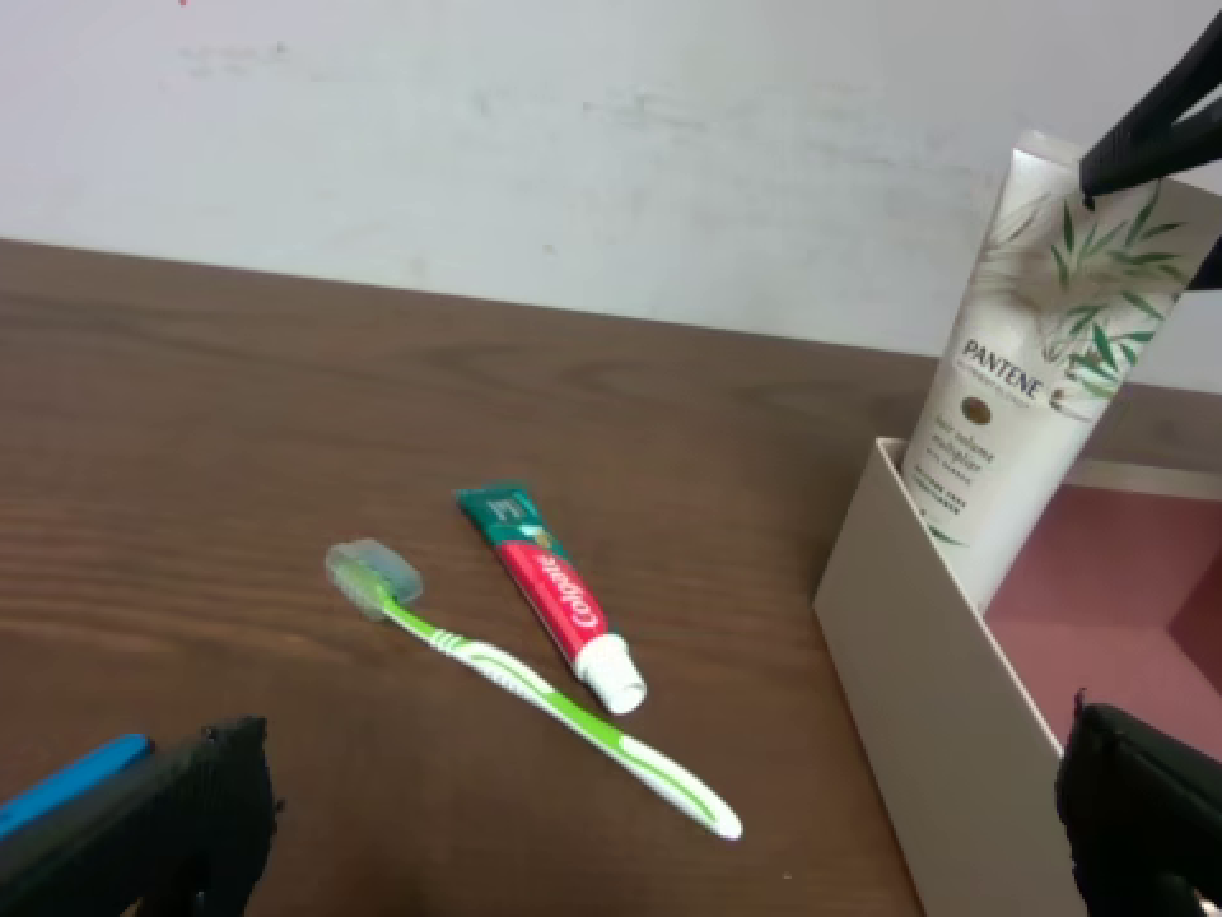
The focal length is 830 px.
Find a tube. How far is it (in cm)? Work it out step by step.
Position in the image: (1083, 271)
Edges: (957, 315), (1106, 409)
Size in pixels = √((1106 - 957)² + (409 - 315)²) = 176 px
Physical size ≈ 5.6 cm
Depth = focal length × physical size / size in pixels = 830 × 5.6 / 176 = 26.4 cm
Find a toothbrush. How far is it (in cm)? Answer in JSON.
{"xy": [375, 576], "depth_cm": 32.5}
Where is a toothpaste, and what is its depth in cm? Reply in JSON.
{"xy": [500, 508], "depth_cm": 37.6}
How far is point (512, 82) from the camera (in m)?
0.519
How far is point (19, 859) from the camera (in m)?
0.062
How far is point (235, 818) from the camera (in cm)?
8.7
